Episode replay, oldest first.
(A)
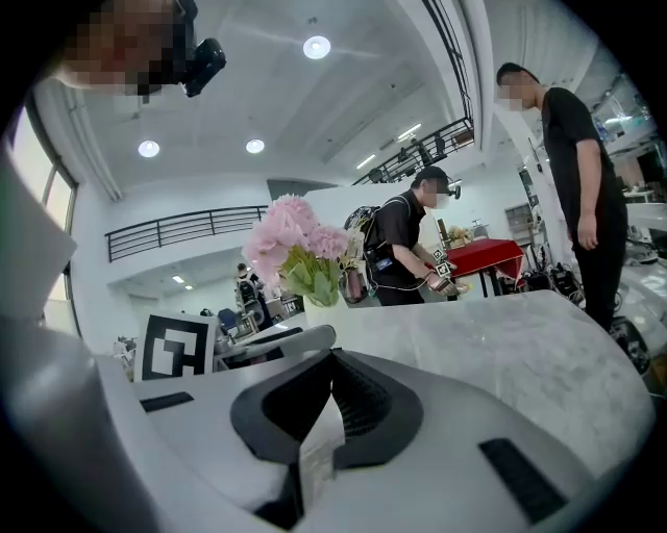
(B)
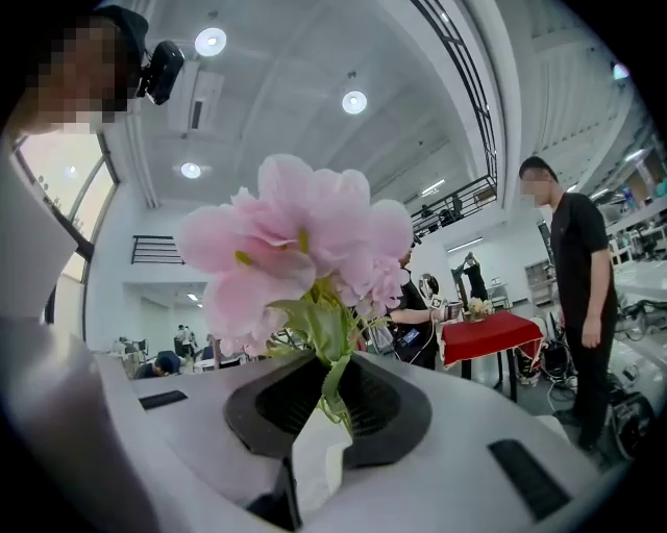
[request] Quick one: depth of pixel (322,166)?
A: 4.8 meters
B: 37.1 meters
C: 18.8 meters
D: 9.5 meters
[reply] A
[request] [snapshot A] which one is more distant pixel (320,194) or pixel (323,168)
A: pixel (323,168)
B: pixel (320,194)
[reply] A
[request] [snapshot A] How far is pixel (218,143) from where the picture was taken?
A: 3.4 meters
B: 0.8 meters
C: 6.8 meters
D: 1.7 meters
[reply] A
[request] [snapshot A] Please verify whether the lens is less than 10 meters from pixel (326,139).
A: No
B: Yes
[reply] B
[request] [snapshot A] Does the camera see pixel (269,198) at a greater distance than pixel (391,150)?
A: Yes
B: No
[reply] B
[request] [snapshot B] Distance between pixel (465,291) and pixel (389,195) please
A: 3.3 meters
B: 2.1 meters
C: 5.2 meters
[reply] C
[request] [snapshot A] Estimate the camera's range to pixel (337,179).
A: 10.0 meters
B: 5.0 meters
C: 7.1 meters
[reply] C
